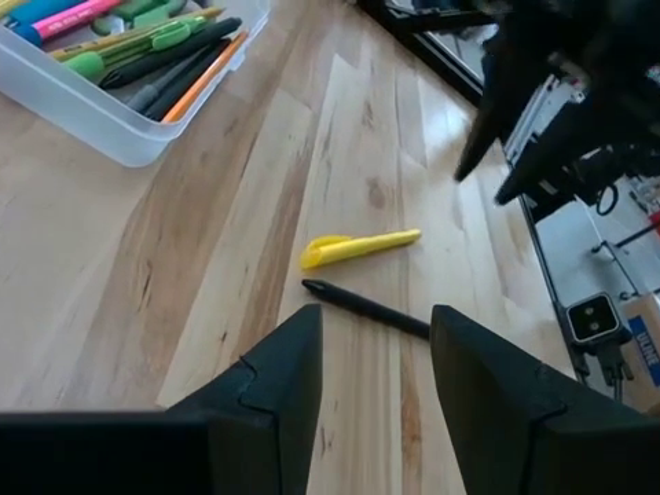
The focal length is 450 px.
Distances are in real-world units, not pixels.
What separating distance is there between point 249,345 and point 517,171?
0.585 ft

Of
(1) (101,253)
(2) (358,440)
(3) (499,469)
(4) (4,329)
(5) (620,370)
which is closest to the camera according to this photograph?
(3) (499,469)

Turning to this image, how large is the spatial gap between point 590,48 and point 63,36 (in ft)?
0.914

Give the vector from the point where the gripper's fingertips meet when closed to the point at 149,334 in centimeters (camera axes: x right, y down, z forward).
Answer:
(-9.0, 1.7, 8.2)

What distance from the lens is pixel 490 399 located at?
73 millimetres

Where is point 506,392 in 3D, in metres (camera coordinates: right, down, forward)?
(0.027, 0.022, 0.067)

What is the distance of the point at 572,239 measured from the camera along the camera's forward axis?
385.8 cm

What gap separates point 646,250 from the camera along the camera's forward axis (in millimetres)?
3625

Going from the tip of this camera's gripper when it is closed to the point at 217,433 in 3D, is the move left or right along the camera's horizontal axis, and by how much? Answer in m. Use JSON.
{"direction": "left", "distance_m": 0.023}

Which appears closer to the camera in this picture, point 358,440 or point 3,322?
point 3,322

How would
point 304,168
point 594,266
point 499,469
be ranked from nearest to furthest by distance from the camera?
point 499,469
point 304,168
point 594,266

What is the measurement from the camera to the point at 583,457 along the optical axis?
5.0 cm

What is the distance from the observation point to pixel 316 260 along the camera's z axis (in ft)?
0.899

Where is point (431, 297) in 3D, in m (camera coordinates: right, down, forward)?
(0.078, 0.039, 0.341)

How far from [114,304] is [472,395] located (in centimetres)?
16.0

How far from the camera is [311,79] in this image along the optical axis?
1.385ft

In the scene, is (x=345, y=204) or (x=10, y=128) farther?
(x=345, y=204)

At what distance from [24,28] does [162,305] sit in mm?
157

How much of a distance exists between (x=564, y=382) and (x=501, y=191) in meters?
0.210

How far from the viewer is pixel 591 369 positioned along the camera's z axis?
0.422 m

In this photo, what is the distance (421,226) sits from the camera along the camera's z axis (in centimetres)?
39.4

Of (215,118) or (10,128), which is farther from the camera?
(215,118)

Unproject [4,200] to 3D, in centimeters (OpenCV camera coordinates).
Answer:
(-13.4, -2.0, 18.6)

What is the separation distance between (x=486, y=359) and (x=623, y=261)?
4.438 meters

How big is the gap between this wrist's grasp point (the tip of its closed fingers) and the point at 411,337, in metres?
0.200

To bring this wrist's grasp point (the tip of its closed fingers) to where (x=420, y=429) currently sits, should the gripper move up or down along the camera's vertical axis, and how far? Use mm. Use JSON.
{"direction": "down", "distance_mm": 86}

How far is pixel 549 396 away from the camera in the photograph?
2.44 inches
